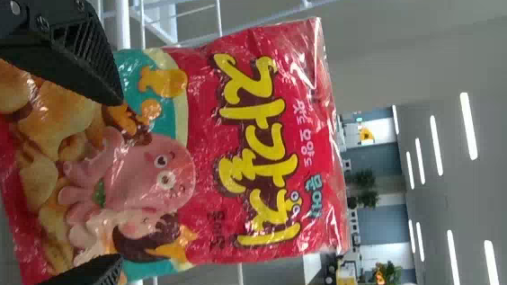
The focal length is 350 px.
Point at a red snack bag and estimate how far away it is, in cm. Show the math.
Location: (214, 166)
Edges: (146, 51), (171, 271)
Span in pixels = sqrt((171 - 146)^2 + (271 - 51)^2) = 221 px
Real span: about 14.0 cm
Depth = focal length * real span / span in pixels = 350 * 14.0 / 221 = 22.2 cm
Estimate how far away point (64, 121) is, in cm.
19.5
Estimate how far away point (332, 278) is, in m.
7.90
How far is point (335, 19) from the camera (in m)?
1.30
